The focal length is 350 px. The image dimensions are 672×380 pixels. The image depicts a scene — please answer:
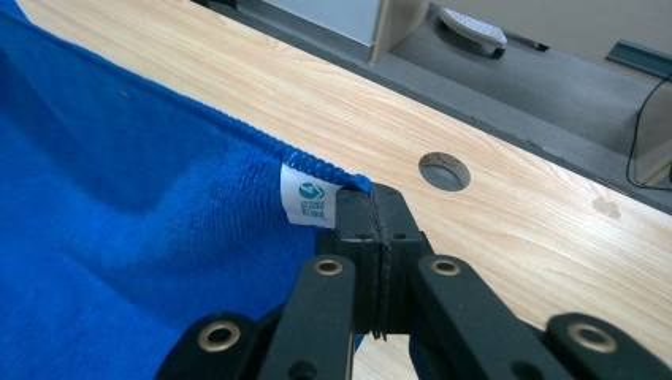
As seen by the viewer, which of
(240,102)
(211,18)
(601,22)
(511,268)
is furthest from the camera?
(601,22)

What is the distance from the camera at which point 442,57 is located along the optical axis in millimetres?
1640

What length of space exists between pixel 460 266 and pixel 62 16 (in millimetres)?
542

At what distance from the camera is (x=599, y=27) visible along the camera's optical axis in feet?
3.458

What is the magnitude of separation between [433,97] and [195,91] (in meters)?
1.237

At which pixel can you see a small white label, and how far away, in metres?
[306, 197], 0.126 metres

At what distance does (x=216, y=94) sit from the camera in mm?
357

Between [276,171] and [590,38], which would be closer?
[276,171]

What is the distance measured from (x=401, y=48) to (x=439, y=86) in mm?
317

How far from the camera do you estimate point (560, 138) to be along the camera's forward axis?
4.439 feet

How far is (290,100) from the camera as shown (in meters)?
0.365

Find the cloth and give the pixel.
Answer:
(119, 238)

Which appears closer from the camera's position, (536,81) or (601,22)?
(601,22)

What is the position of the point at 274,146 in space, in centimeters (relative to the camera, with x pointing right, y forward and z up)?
(-2.1, 12.0, 1.5)

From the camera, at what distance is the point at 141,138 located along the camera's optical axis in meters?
0.178

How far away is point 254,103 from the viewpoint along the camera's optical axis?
1.162 feet

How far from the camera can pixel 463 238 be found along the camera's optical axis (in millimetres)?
279

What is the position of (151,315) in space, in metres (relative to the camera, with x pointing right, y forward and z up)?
(-0.110, 0.205, -0.076)

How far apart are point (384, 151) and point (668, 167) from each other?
4.456 feet
